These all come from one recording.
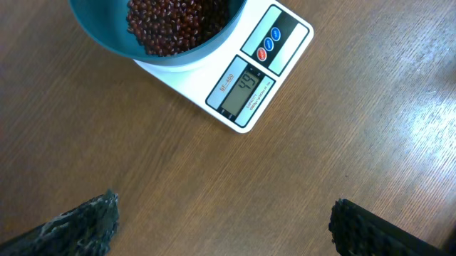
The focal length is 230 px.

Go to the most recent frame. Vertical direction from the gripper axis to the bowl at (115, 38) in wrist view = Up
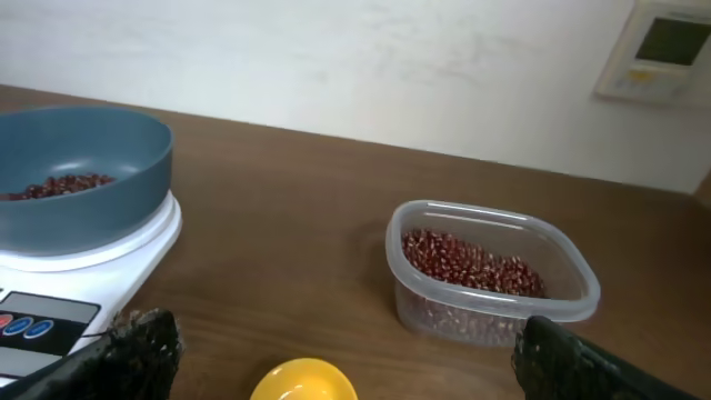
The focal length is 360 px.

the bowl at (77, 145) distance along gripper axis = 26.9 centimeters
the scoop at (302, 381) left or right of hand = Left
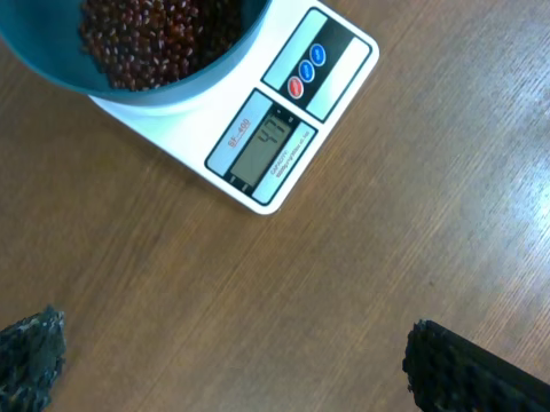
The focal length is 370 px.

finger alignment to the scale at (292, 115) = Right by 3.7 centimeters, up by 1.3 centimeters
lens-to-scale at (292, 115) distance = 26.9 centimeters
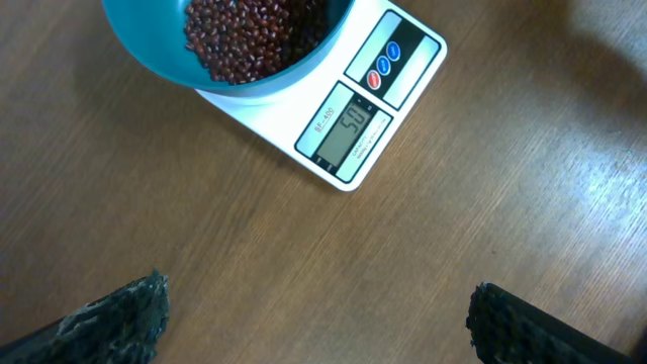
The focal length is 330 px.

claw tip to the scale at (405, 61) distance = 23.2 centimeters
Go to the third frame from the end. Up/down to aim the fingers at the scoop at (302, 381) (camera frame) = Down
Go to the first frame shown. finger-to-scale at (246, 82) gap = 19.6 centimeters
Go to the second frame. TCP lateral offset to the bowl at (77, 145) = Left by 27.4 centimeters
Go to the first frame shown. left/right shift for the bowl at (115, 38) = Left by 11.5 centimeters
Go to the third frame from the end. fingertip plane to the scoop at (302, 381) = 8.4 centimeters
